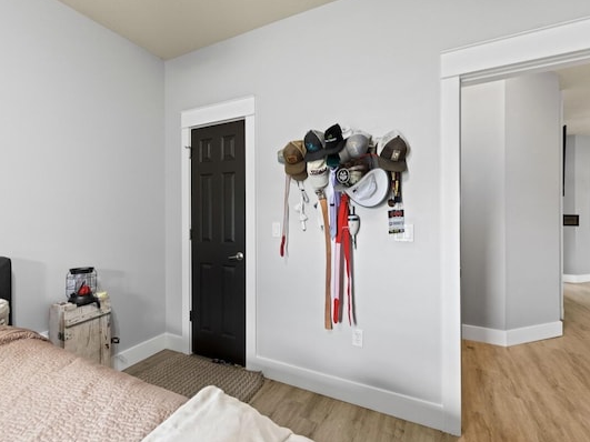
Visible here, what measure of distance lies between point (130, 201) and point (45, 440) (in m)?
2.17

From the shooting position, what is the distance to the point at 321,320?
2250 mm

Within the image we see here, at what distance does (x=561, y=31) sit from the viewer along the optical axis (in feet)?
5.26

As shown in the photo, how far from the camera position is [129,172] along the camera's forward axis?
8.63 ft

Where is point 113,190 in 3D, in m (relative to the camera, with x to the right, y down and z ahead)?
(-1.51, -0.25, 2.51)

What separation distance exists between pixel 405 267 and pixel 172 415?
158cm

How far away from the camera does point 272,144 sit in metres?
2.43

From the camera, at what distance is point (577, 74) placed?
11.4 feet

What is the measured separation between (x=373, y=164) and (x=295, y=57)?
1063 millimetres

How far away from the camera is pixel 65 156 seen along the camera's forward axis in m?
2.18

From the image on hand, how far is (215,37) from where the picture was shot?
2.57 m

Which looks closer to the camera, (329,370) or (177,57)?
(329,370)

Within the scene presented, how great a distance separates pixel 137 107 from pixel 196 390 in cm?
240

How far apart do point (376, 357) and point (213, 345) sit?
1461mm

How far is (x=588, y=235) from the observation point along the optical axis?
5.83 meters

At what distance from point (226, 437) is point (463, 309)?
3.25 metres

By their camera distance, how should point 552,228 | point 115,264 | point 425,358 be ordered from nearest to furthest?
1. point 425,358
2. point 115,264
3. point 552,228

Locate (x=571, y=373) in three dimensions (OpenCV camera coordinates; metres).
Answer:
(2.25, 1.25, 2.54)

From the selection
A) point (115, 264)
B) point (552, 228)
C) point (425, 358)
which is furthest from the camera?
point (552, 228)

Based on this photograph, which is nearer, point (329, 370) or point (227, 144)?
point (329, 370)

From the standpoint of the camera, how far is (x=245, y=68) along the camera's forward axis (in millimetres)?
2543

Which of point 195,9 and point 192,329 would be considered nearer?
point 195,9

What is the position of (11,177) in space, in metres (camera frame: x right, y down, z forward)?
(-1.79, -0.28, 1.90)
